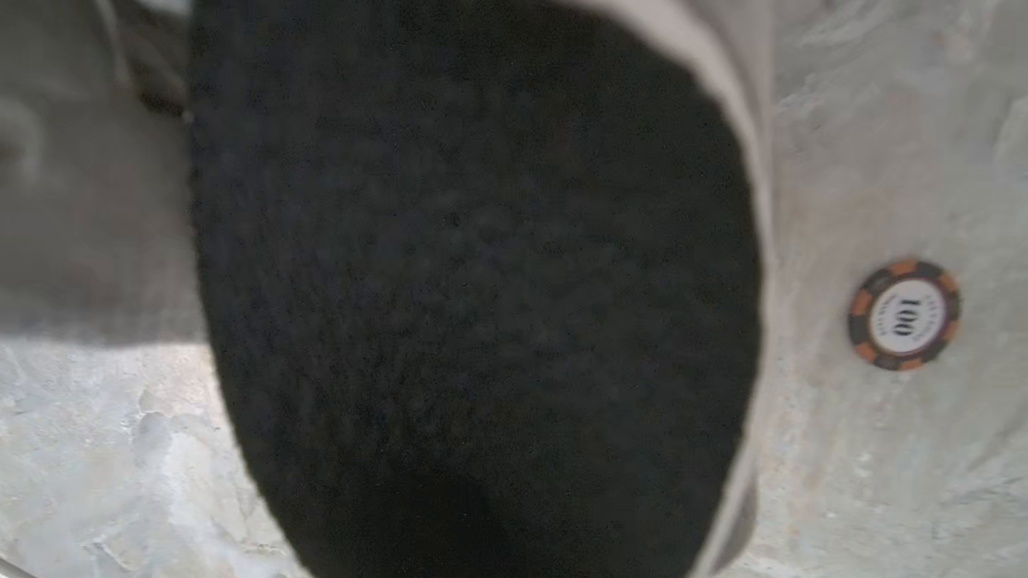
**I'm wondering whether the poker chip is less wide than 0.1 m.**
Yes

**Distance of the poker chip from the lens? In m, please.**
0.20 m

